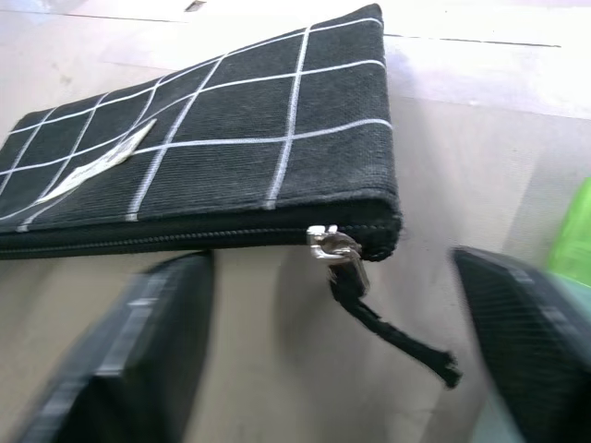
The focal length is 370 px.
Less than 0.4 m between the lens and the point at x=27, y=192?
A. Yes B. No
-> A
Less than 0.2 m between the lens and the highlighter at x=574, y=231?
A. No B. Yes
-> B
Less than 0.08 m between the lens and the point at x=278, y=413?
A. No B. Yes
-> A
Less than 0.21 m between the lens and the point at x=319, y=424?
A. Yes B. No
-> A
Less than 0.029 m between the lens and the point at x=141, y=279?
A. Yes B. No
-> B
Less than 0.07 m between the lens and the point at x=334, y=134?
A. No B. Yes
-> A
